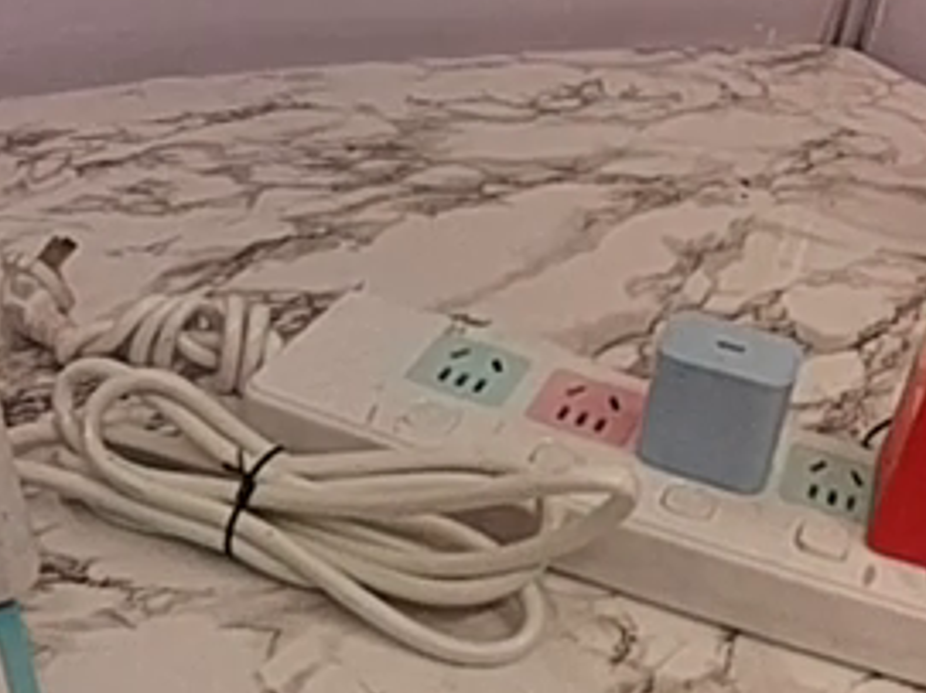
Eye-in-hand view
Answer: to be horizontally centred in the photo, the white power strip moves left.
Vertical direction in the photo, the white power strip to the light-blue plug: up.
For horizontal centring in the image, the light-blue plug has to move to the left.
